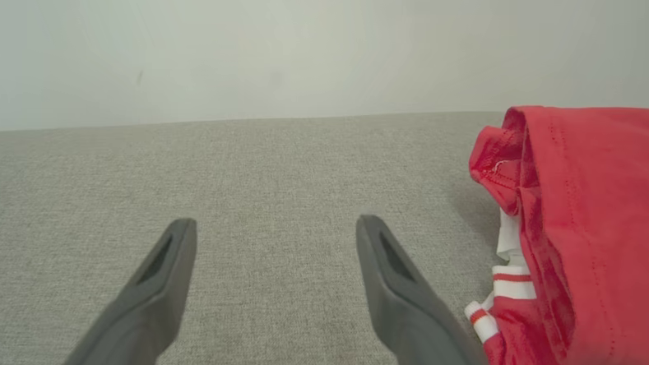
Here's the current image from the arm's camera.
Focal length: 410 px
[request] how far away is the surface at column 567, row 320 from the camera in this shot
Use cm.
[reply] 16.8 centimetres.
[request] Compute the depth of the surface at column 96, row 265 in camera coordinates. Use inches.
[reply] 8.2 inches.
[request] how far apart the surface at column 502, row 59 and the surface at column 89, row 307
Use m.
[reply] 0.602 metres.
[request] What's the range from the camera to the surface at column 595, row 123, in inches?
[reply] 9.3 inches.
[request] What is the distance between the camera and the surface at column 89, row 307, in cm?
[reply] 18.3 centimetres.
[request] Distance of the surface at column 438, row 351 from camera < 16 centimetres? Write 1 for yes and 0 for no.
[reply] 1
